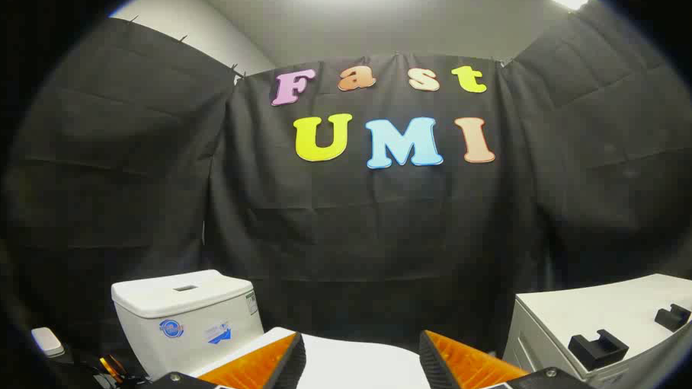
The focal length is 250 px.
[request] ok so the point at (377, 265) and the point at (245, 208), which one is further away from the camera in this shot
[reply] the point at (245, 208)
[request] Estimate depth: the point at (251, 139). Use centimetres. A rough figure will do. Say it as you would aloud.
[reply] one hundred thirty centimetres
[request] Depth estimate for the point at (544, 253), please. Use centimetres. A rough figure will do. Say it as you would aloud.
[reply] eighty-six centimetres
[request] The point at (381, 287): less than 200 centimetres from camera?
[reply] yes
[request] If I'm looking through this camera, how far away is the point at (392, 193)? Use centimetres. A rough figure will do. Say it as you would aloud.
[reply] one hundred thirteen centimetres
